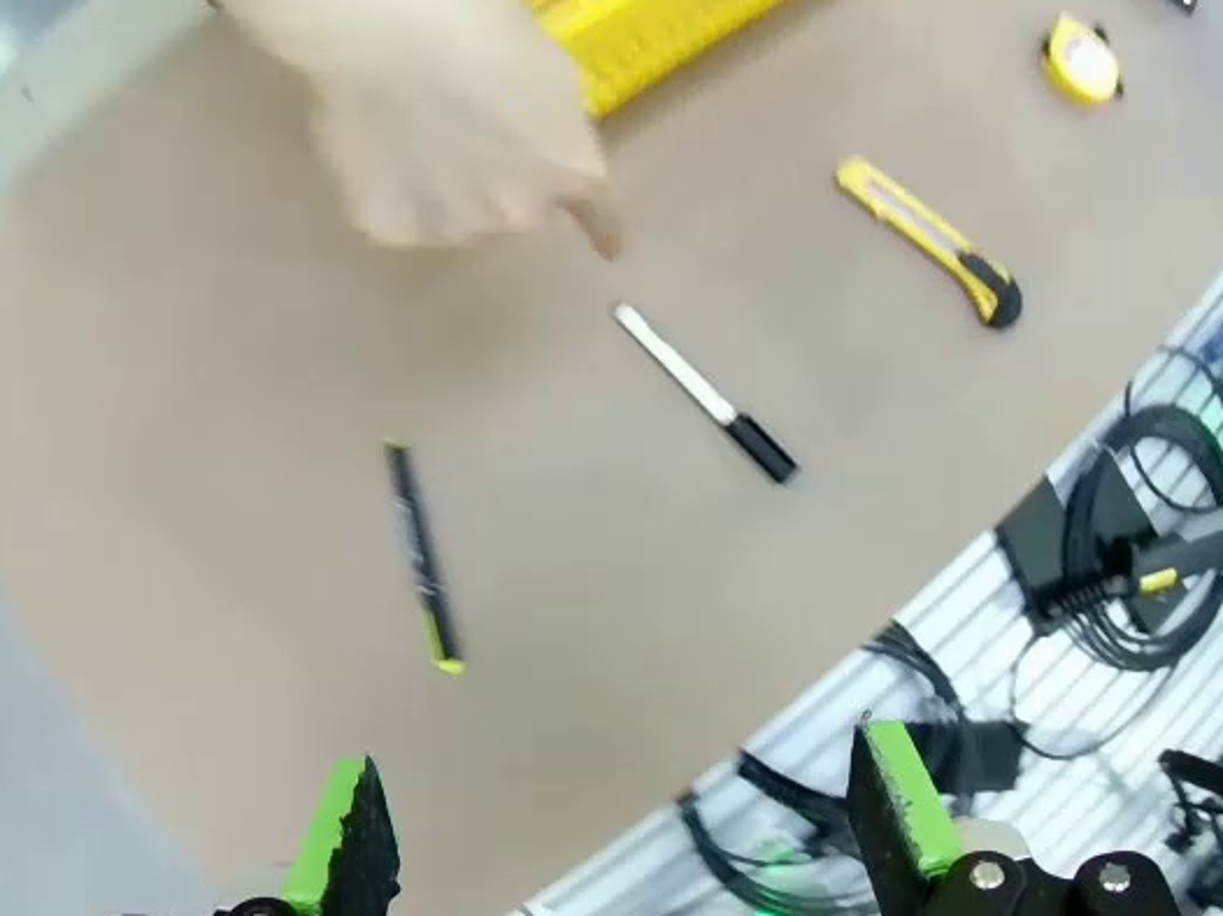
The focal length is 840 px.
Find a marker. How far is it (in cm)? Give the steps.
Position in the image: (742, 428)
Opposite edges: (618, 305), (789, 476)
Span in pixels = √((789 - 618)² + (476 - 305)²) = 242 px
Actual span ≈ 13.6 cm
Distance = focal length · actual span / span in pixels = 840 · 13.6 / 242 = 47.2 cm
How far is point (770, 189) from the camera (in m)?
0.473
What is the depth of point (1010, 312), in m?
0.462
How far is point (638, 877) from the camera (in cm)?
61.0
